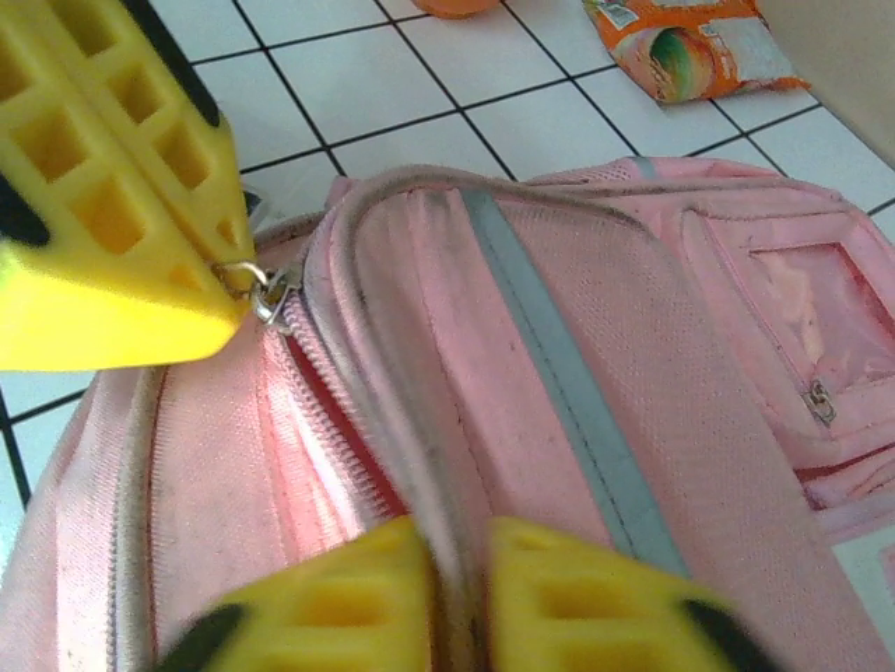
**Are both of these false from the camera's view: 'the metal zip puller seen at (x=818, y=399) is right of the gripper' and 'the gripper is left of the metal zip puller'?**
No.

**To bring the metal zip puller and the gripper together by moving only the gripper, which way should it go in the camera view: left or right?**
Right.

